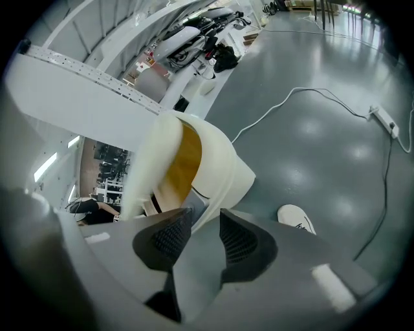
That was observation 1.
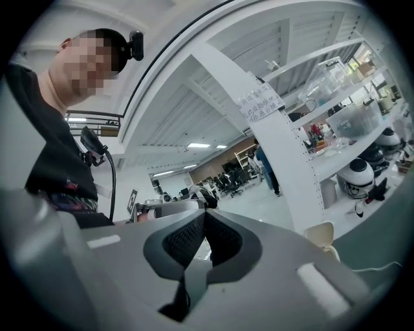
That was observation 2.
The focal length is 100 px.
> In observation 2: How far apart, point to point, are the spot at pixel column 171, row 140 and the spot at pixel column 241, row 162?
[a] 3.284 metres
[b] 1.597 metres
a
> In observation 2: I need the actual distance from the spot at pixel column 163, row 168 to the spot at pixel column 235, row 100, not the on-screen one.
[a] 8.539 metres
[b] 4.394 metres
b
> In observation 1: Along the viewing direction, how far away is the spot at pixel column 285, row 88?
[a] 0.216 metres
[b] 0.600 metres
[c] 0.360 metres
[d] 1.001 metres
c
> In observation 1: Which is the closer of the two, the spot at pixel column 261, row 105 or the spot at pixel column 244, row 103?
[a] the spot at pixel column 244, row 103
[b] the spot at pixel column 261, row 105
b
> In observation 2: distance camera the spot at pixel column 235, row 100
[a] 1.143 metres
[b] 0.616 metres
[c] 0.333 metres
b
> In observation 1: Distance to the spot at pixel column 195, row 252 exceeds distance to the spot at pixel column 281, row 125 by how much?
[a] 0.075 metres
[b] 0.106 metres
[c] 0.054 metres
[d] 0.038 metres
b
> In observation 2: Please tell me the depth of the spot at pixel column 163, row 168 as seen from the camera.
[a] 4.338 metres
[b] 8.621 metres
a
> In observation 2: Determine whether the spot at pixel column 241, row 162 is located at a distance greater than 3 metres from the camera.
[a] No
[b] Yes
b
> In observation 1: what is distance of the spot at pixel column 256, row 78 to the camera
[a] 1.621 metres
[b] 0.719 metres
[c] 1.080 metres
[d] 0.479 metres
d
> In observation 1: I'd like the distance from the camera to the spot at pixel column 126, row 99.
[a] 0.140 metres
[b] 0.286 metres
b
